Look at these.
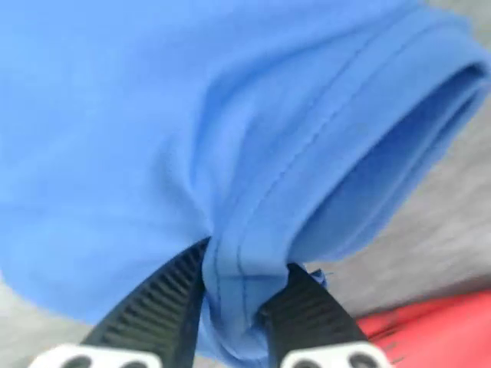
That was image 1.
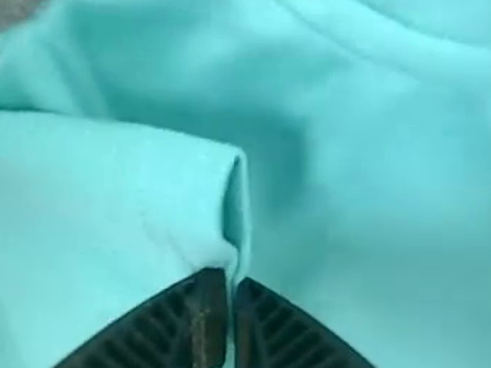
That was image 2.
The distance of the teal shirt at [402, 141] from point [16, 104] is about 7.9 cm.
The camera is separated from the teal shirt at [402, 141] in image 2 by 13.5 cm.
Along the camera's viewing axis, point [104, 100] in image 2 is 13.5 cm out.
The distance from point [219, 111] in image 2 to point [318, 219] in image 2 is 3.3 cm.
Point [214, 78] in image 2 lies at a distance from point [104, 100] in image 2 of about 2.3 cm.
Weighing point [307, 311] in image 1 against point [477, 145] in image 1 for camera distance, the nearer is point [307, 311] in image 1.
